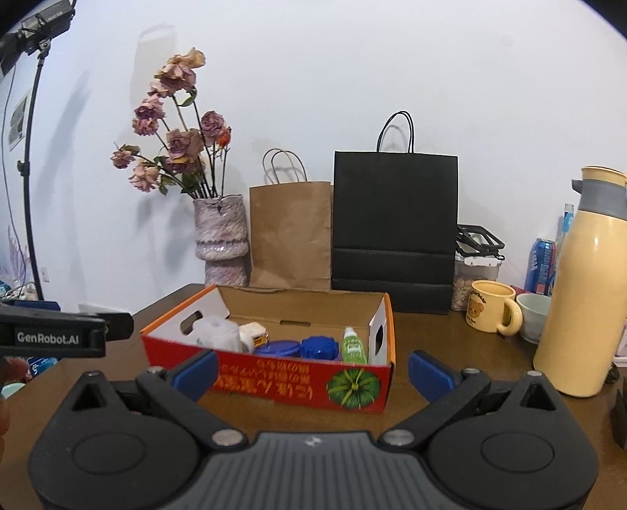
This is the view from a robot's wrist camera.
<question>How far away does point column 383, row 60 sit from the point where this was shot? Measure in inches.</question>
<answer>approx. 21.4in</answer>
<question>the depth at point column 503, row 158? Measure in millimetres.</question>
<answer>approx. 555mm</answer>
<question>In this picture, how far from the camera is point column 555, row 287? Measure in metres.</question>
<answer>approx. 0.322m</answer>
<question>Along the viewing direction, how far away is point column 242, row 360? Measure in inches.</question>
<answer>approx. 12.6in</answer>
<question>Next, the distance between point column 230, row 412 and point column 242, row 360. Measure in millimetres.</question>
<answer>approx. 69mm</answer>
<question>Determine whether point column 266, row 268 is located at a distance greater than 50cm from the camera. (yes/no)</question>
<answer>yes</answer>
